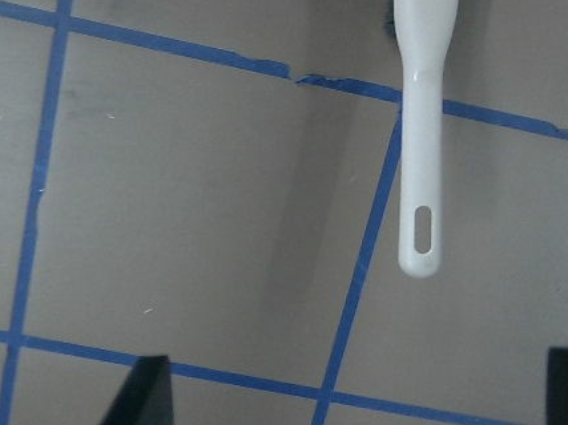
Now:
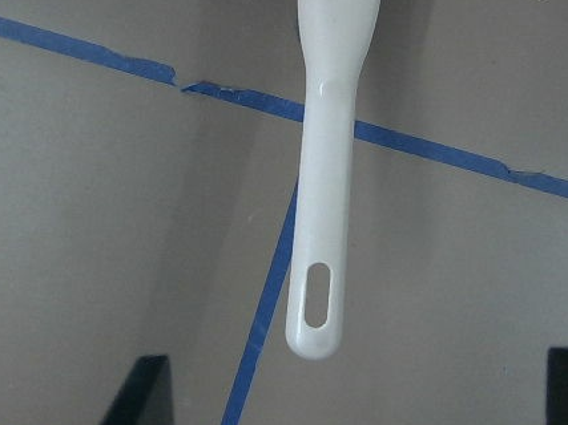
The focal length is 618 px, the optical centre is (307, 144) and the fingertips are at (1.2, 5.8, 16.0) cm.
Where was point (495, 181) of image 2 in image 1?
[546, 138]
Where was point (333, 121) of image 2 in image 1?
[426, 101]
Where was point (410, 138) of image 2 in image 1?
[476, 108]
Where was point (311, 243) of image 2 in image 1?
[415, 192]
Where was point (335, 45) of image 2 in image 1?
[426, 41]
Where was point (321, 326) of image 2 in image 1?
[427, 251]
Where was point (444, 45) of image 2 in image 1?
[503, 32]
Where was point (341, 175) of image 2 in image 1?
[435, 142]
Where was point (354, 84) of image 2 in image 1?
[441, 70]
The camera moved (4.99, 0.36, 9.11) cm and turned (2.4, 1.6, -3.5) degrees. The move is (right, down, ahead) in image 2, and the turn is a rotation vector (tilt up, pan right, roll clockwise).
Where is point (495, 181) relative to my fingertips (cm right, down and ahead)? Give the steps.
In image 1: (546, 138)
Lens distortion: small
Corrected for the turn = (546, 138) rotated by (-2.4, -1.6, 3.5) degrees = (526, 178)
Shift in x = 526 − 495 = 31 px
Pixels from centre = 526 − 307 = 219 px
Depth = (focal length × move right − pixels from centre × move ahead) ÷ shift = (618 × 4.99 − 219 × 9.11) ÷ 31 = (3083.82 − 1995.09) ÷ 31 = 1088.73 ÷ 31 = 35.1 cm
Right of the camera = (x − centre x) × depth ÷ focal length = (495 − 307) × 35.1 ÷ 618 = 10.7 cm
Down from the camera = (y − centre y) × depth ÷ focal length = (181 − 144) × 35.1 ÷ 618 = 2.1 cm
Offset = (right, down, depth) − fingertips = (10.7, 2.1, 35.1) − (1.2, 5.8, 16.0) = (9.5, -3.7, 19.1) cm
Would closing now pinch that exact spot? no
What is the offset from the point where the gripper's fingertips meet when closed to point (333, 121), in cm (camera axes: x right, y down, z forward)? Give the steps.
In image 1: (426, 101)
Lens distortion: small
Corrected for the turn = (426, 101) rotated by (-2.4, -1.6, 3.5) degrees = (410, 134)
Shift in x = 410 − 333 = 77 px
Pixels from centre = 410 − 307 = 103 px
Depth = (focal length × move right − pixels from centre × move ahead) ÷ shift = (618 × 4.99 − 103 × 9.11) ÷ 77 = (3083.82 − 938.33) ÷ 77 = 2145.49 ÷ 77 = 27.9 cm
Right of the camera = (x − centre x) × depth ÷ focal length = (333 − 307) × 27.9 ÷ 618 = 1.2 cm
Down from the camera = (y − centre y) × depth ÷ focal length = (121 − 144) × 27.9 ÷ 618 = -1.0 cm
Offset = (right, down, depth) − fingertips = (1.2, -1.0, 27.9) − (1.2, 5.8, 16.0) = (0.0, -6.8, 11.9) cm
Would closing now pinch that exact spot? no
